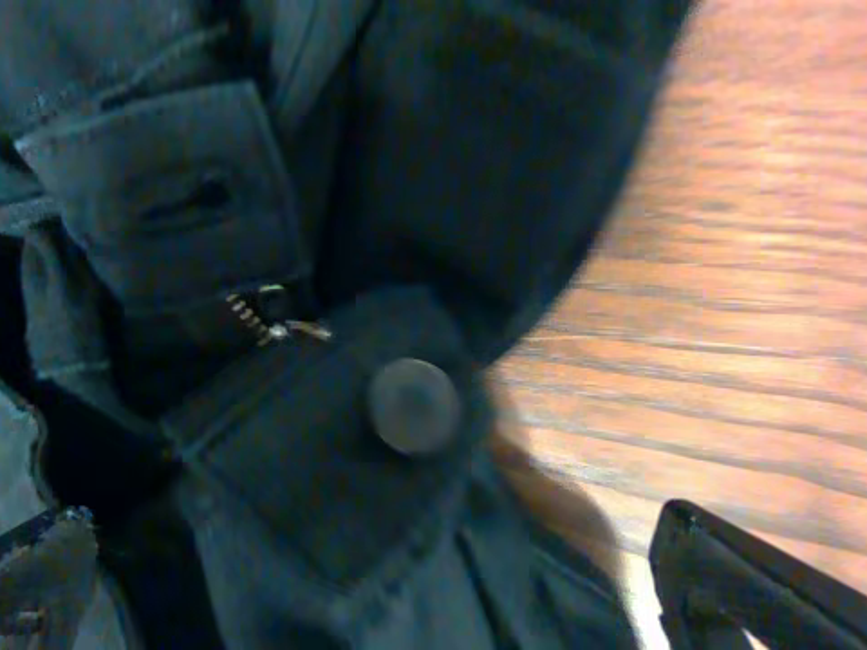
Which way should the gripper move sideways to get away from the dark garment at column 188, row 159, left or right? Answer: right
Hey, if I nudge the gripper 1in forward, are the fingertips going to end up short of the dark garment at column 188, row 159? Answer: yep
Gripper should close in on the dark garment at column 188, row 159. Down or up in the image? Answer: up
